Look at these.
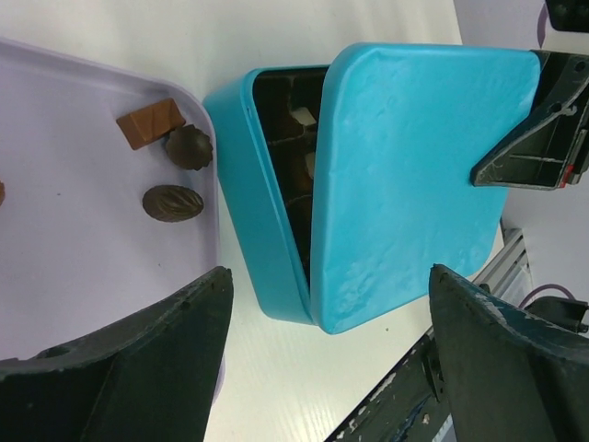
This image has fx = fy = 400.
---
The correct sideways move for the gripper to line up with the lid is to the right.
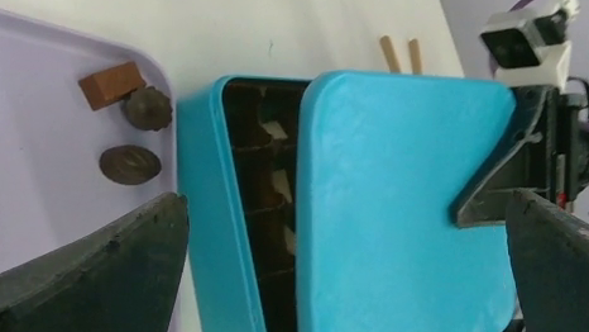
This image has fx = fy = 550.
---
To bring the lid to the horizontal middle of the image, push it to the left.
